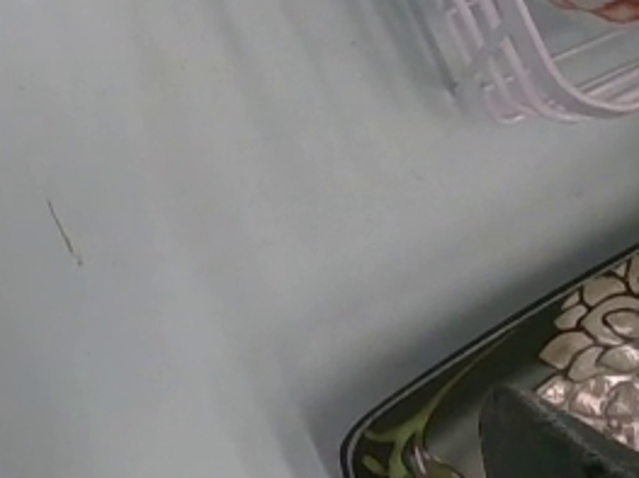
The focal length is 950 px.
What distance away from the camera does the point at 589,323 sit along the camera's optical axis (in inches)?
13.37

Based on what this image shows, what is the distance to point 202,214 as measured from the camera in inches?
13.41

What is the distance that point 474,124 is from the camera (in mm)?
356

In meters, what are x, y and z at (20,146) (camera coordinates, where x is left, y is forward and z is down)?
(0.108, 0.334, -0.033)

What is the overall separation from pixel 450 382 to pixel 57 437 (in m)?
0.138

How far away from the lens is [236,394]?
33.6cm

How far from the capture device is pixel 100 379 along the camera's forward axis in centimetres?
33.0

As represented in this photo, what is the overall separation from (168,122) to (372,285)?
0.309ft

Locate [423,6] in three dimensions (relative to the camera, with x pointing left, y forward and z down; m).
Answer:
(-0.037, 0.358, -0.085)

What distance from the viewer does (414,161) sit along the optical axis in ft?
1.156

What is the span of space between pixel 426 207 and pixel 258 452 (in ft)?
0.351

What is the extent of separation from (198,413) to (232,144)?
0.320 feet

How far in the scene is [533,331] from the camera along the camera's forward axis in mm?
332

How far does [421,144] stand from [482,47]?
0.140 feet

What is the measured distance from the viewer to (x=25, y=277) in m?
0.330

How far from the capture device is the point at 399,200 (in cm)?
35.0

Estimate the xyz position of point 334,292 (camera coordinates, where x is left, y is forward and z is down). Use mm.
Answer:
(-4, 344, 20)
